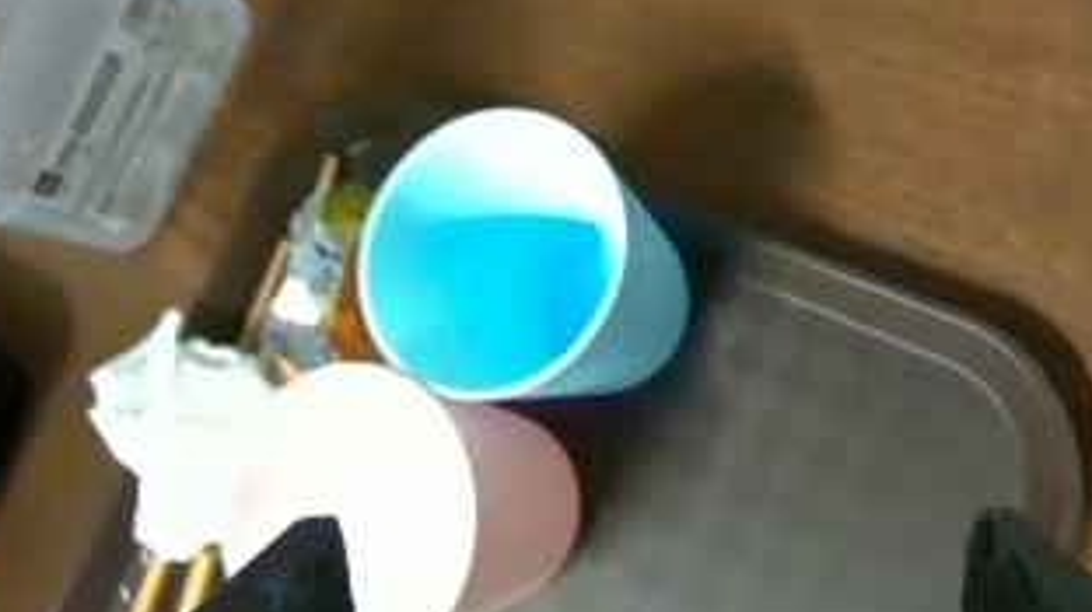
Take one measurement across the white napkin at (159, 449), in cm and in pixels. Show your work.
Physical size ~ 6.5 cm
Endpoints: (134, 530), (194, 340)
Size in pixels = sqrt((194 - 134)**2 + (530 - 340)**2) = 199 px
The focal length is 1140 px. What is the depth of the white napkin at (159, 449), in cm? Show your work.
Depth = focal length * physical size / size in pixels = 1140 * 6.5 / 199 = 37.2 cm
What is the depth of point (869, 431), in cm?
33.1
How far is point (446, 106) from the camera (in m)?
0.416
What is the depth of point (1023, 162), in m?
0.339
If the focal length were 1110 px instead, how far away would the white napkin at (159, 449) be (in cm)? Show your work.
Depth = focal length * physical size / size in pixels = 1110 * 6.5 / 199 = 36.3 cm
